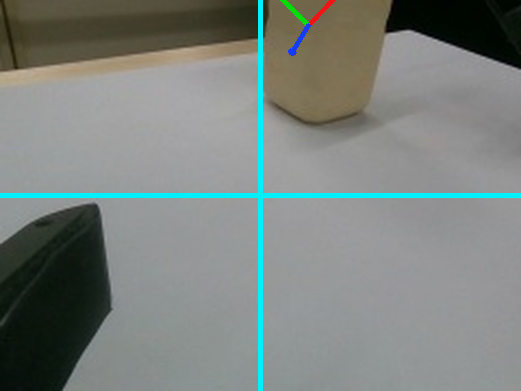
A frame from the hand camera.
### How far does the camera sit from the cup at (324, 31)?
Around 0.357 m

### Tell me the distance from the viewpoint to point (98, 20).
Around 1.502 m

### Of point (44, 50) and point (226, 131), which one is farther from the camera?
Point (44, 50)

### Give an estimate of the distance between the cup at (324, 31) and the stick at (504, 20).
Around 0.150 m

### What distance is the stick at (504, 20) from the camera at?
Around 0.368 m

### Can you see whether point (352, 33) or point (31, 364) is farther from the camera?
Point (352, 33)

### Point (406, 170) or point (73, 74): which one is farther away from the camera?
Point (73, 74)

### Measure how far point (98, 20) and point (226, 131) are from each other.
Around 1.316 m

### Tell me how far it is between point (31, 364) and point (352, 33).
Around 0.353 m

